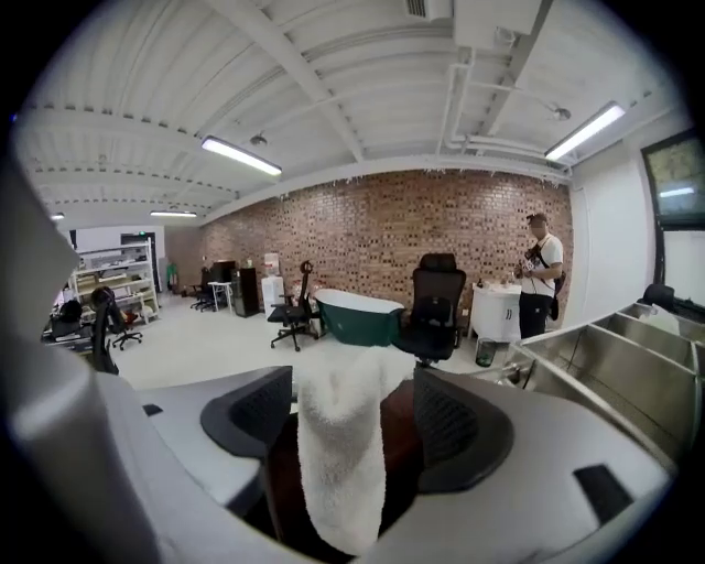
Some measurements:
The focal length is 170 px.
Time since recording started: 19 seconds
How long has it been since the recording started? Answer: It has been 19 seconds since the recording started.
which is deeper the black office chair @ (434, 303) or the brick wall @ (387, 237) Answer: the brick wall
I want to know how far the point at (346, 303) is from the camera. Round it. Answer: roughly 2.2 m
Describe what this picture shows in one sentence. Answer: A fisheye view of a large room with a brick wall, office chairs, a green bathtub and a standing person, with a white fluffy cloth at the gripper in the foreground.
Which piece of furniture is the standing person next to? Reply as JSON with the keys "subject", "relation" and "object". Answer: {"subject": "person", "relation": "next to", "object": "white cabinet"}
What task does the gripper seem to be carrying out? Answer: The gripper seems to be holding or moving a piece of white, fluffy fabric.
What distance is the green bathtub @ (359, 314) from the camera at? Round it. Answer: roughly 2.0 m
